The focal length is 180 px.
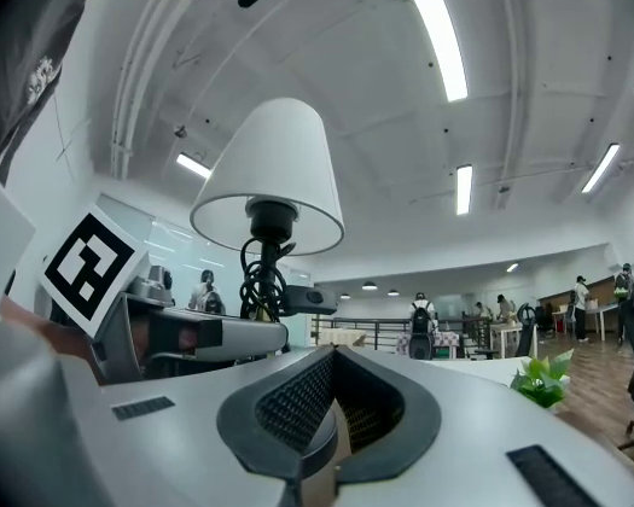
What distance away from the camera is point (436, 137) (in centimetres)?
212.0

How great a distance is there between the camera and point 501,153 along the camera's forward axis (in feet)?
6.189

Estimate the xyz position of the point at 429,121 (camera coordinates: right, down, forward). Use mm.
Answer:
(1515, -1879, 1935)

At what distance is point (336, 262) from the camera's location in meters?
5.107

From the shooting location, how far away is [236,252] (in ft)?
12.466

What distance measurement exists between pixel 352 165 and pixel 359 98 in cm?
123.1

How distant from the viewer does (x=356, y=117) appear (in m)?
2.184

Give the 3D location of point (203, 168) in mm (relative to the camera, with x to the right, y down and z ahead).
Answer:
(-1612, -1174, 2273)

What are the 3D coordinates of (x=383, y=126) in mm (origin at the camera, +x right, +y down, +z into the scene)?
(913, -1858, 2218)

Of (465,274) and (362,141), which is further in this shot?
(465,274)

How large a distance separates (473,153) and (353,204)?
2.654m

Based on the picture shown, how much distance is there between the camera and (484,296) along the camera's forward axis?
3.932 meters

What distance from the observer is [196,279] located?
10.208 feet

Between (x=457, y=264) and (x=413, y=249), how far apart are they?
3.472 ft

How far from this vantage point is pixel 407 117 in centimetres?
199.3

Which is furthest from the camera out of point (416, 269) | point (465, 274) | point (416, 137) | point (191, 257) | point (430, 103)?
point (465, 274)

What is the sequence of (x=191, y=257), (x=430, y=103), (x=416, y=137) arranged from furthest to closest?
(x=191, y=257) > (x=416, y=137) > (x=430, y=103)

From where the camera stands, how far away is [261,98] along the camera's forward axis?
6.738 feet

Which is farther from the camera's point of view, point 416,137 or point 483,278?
point 483,278

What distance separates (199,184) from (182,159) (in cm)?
144.6

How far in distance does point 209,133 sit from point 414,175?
368.7 cm

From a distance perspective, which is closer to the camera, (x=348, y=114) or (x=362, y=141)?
(x=348, y=114)

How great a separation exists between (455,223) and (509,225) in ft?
4.056
